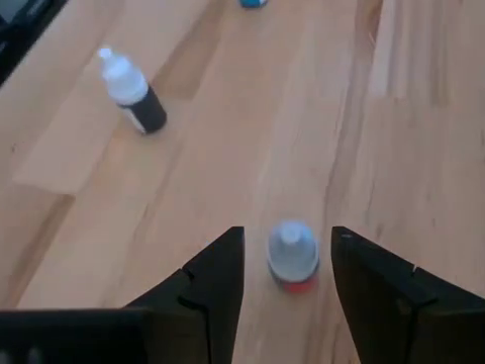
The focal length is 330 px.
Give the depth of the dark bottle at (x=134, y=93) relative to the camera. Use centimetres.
15.7
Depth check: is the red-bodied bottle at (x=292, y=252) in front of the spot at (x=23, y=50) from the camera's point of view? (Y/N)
Y
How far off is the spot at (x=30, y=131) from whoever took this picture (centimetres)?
19.7
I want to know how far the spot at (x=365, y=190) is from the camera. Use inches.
5.8
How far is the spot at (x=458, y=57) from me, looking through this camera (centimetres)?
17.1
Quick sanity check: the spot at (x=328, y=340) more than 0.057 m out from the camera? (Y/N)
Y
